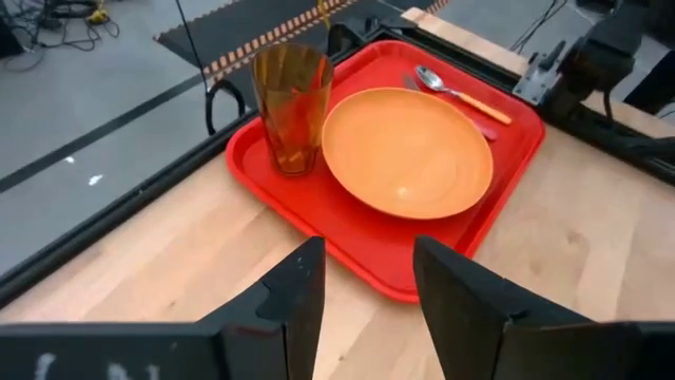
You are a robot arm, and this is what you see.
Prompt: Which way is the plate near x=408, y=154 from the fingertips, left or right, and how far?
Response: right: 9.2 cm

Prompt: Sideways and up-down adjustment to point the claw at the cup near x=291, y=67?
Response: left: 6.9 cm, then up: 5.8 cm

Prompt: Distance of the tray near x=369, y=236 from the gripper fingertips?
Response: 32.7 cm

Prompt: Please estimate how far the cup near x=291, y=67 lies ahead of the gripper tips along its pointing axis.
Response: 33.1 cm

